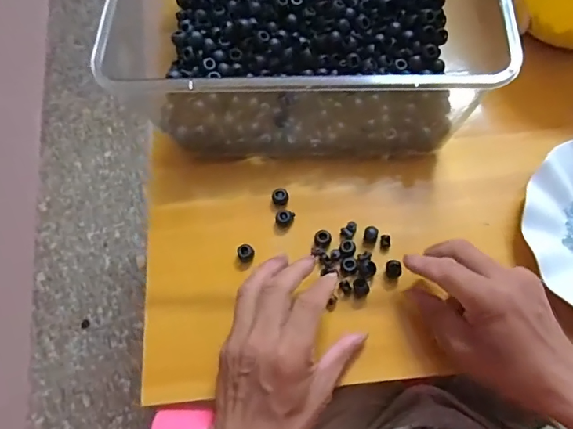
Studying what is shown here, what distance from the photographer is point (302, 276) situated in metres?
0.362

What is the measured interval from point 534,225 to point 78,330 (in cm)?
84.6

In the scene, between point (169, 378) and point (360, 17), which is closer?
point (169, 378)

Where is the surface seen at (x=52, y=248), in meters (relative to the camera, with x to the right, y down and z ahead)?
(-0.488, 0.071, 0.998)

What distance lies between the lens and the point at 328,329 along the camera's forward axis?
15.44 inches

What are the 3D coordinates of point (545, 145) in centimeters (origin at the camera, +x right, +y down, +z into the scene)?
(26.8, -7.2, 46.8)

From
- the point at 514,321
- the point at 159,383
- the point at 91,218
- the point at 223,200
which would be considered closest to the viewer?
the point at 514,321

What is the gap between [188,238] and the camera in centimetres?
42.3

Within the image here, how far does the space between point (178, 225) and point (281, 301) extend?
0.434 feet

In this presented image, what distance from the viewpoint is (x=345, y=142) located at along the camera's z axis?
42.0 cm

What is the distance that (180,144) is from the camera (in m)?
0.425

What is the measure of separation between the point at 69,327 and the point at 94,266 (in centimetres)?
12.6

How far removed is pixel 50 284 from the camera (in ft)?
3.158

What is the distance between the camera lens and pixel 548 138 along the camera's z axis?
46.9 cm

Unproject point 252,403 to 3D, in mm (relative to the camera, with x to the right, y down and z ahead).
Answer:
(-23, 129, 318)

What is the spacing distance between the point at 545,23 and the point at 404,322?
1.078ft

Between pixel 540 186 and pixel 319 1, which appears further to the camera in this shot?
pixel 319 1

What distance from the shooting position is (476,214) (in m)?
0.445

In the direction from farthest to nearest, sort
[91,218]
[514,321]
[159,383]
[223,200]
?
[91,218] → [223,200] → [159,383] → [514,321]

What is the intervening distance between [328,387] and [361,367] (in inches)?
1.69

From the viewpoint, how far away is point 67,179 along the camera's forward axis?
3.445 feet

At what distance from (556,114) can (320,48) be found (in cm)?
25.2
